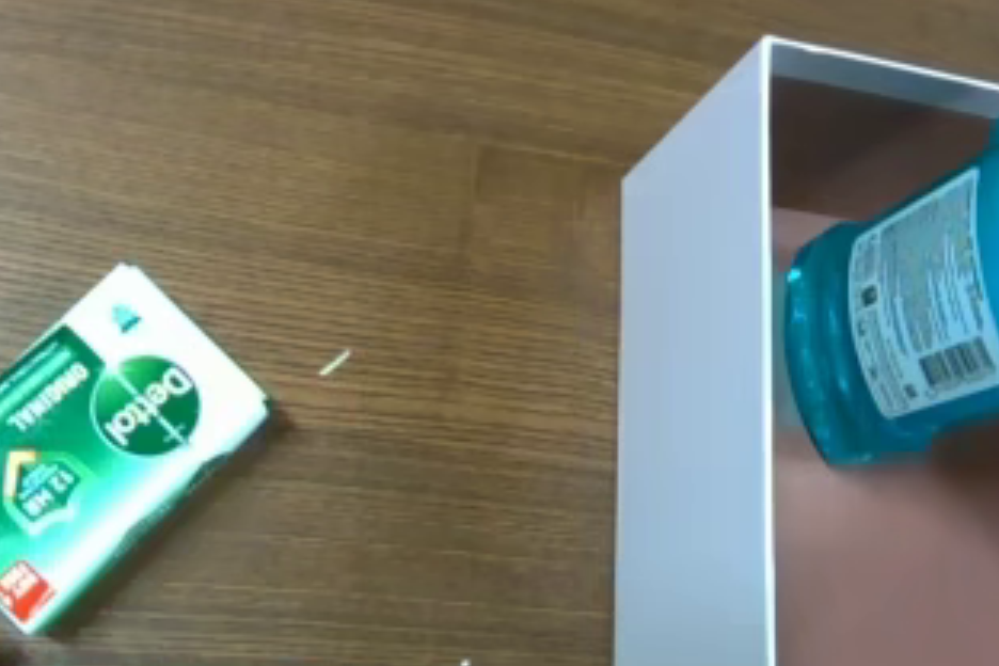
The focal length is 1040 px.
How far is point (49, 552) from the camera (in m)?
0.262
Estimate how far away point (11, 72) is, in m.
0.311
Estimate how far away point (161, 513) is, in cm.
27.5
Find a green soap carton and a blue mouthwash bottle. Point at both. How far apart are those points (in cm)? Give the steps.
Green soap carton: at (62, 462), depth ≈ 26.5 cm
Blue mouthwash bottle: at (994, 302), depth ≈ 26.0 cm
Difference across the image ≈ 24.0 cm
Depth difference = 26.5 − 26.0 = 0.5 cm
Straight-line distance = √(difference across the image² + depth difference²) = √(24.0² + 0.5²) = 24.0 cm
